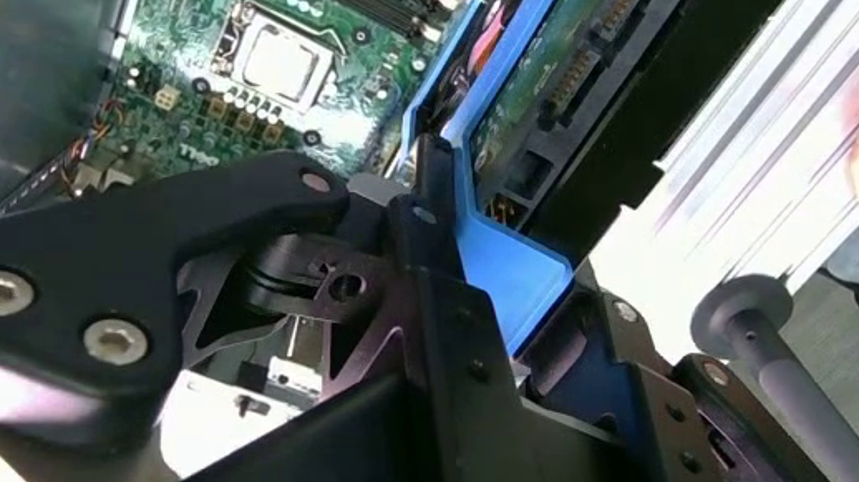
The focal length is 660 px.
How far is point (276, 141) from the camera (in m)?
0.422
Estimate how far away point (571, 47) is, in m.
0.125
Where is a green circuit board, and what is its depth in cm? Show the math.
Location: (189, 118)
Edges: (131, 28), (387, 158)
Size in pixels = √((387 − 131)² + (158 − 28)²) = 287 px
Physical size ≈ 17.2 cm
Distance = focal length × physical size / size in pixels = 660 × 17.2 / 287 = 39.6 cm
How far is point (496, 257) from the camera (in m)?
0.127
